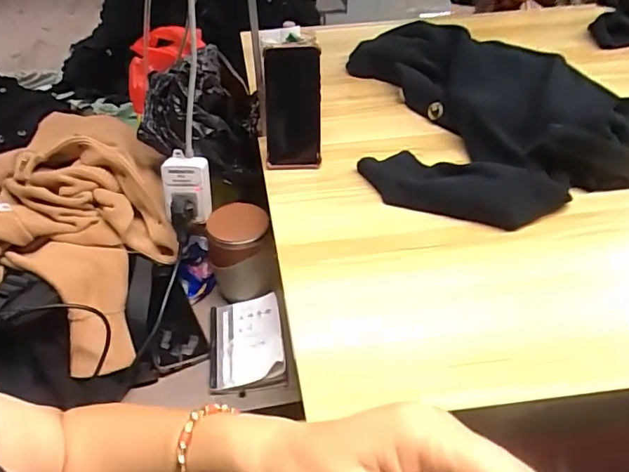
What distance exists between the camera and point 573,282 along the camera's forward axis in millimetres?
544

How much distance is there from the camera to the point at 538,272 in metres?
0.546

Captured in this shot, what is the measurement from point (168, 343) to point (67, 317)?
27.3 cm

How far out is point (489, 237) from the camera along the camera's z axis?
0.580 m

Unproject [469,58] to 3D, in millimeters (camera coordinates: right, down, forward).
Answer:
(250, -288, 801)

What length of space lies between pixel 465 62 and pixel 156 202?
53.9cm

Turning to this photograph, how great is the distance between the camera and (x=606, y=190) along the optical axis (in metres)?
0.649

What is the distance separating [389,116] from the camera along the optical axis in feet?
2.666

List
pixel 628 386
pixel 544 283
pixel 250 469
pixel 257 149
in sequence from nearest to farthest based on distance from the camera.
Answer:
pixel 250 469, pixel 628 386, pixel 544 283, pixel 257 149

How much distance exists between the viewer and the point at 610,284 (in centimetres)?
54.6

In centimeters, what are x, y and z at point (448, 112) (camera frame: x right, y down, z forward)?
(19.9, -18.5, 73.7)

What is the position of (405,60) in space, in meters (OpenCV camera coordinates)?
(0.160, -0.313, 0.869)

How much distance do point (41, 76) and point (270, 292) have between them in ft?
7.522

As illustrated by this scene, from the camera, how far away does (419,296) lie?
20.04 inches

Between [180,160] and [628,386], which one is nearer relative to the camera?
[628,386]

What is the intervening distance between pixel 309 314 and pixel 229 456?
250 mm

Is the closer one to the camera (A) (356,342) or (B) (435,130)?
(A) (356,342)

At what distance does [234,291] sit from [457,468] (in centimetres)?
53.5

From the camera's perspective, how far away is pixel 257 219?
26.07 inches

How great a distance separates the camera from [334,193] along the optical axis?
2.125 feet

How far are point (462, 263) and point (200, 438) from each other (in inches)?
14.49

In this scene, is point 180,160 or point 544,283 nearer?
point 544,283

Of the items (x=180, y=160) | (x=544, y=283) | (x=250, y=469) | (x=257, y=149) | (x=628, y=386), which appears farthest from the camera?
(x=257, y=149)
